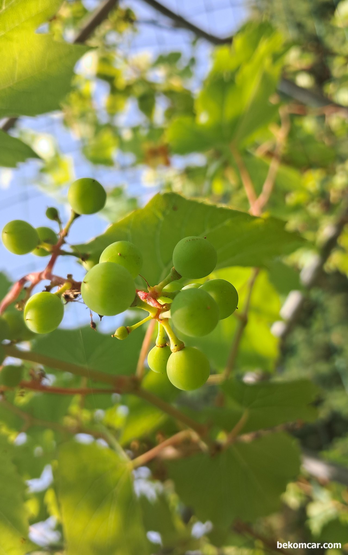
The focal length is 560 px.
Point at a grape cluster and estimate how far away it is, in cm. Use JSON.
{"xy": [191, 313], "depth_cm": 12.3}
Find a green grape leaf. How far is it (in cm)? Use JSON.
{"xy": [196, 221], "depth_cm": 16.9}
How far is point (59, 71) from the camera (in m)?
0.175
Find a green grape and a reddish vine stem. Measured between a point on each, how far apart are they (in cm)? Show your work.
Green grape: at (108, 289), depth ≈ 12.6 cm
Reddish vine stem: at (64, 390), depth ≈ 20.3 cm
Gap across the image ≈ 4.6 cm
Depth gap = 20.3 - 12.6 = 7.7 cm
Total distance = sqrt(gap across the image^2 + depth gap^2) = sqrt(4.6^2 + 7.7^2) = 9.0 cm
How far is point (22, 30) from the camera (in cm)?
16.7
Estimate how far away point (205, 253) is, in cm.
13.3
